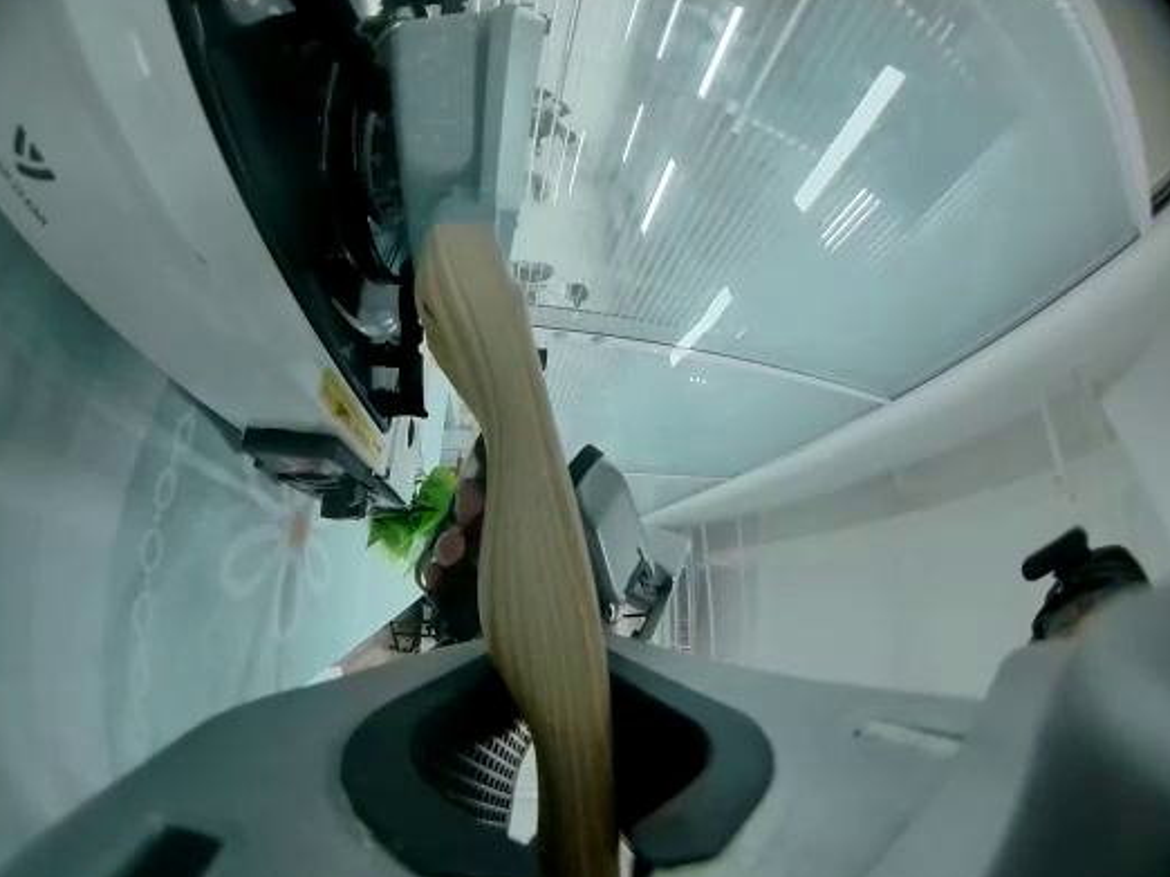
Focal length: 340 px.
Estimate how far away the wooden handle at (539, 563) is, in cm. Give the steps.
Real size ≈ 2.5 cm
Opposite edges: (480, 576), (585, 554)
Apparent size = sqrt((585 - 480)^2 + (576 - 554)^2) = 107 px
Distance = focal length * real size / apparent size = 340 * 2.5 / 107 = 7.9 cm
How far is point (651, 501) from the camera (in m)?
2.56
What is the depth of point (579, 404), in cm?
113.3
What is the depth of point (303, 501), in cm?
21.1
